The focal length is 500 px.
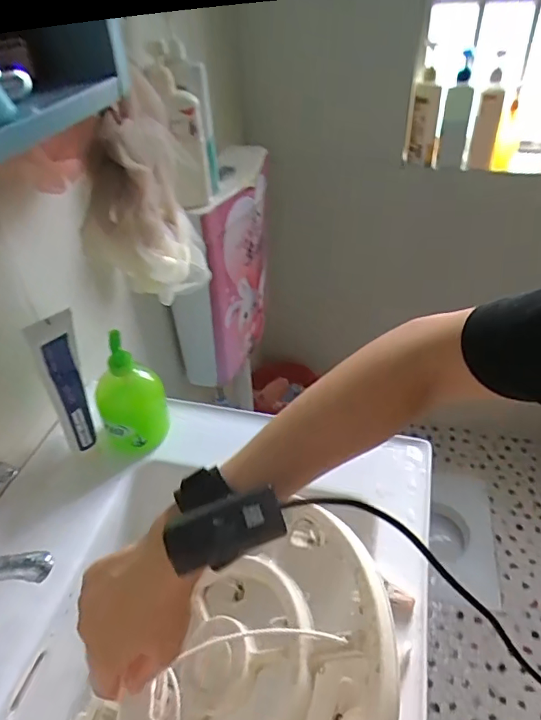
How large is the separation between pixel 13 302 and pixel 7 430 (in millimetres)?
141

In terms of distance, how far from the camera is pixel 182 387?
3.335 ft

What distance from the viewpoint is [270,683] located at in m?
0.47

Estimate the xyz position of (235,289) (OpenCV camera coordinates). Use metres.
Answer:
(-0.067, -0.134, 0.950)

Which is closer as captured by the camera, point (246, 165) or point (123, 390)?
point (123, 390)

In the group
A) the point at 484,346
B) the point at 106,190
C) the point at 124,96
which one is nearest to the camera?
the point at 484,346

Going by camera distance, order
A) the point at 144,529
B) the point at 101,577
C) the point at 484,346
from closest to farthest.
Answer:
the point at 484,346 → the point at 101,577 → the point at 144,529

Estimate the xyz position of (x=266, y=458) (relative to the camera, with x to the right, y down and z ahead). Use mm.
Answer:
(-3, 70, 358)

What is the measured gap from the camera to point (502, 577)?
1308mm

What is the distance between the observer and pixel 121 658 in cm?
33.3

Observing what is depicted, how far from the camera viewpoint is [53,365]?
531mm

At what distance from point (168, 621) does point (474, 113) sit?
114.2 cm

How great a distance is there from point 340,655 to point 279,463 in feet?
0.66

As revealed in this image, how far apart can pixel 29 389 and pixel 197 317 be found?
0.40 meters

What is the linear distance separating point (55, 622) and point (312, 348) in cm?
116.5

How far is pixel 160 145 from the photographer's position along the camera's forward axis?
0.54 meters

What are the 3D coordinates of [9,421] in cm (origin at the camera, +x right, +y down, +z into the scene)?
(-28.6, 6.7, 55.2)

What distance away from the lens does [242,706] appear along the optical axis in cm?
46.1

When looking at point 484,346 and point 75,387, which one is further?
point 75,387

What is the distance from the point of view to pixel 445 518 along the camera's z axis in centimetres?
143.5

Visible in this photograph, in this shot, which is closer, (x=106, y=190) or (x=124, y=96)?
(x=124, y=96)

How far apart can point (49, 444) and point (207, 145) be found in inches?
20.09

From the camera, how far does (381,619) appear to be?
16.68 inches
